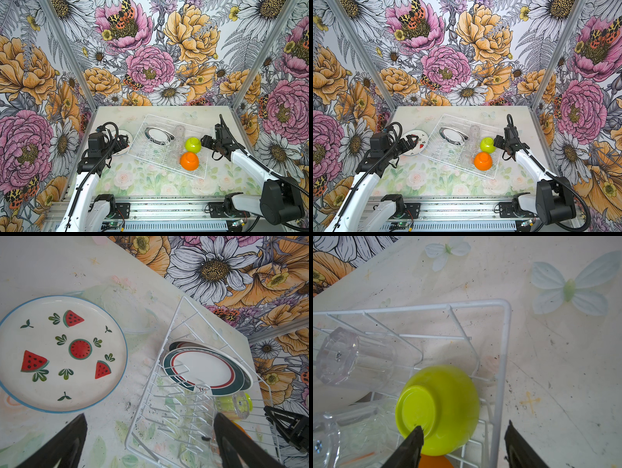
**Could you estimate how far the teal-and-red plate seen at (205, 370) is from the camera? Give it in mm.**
316 mm

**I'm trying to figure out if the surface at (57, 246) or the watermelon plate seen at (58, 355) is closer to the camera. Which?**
the watermelon plate seen at (58, 355)

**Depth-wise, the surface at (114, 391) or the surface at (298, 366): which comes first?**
the surface at (114, 391)

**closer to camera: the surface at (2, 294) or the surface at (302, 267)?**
the surface at (2, 294)

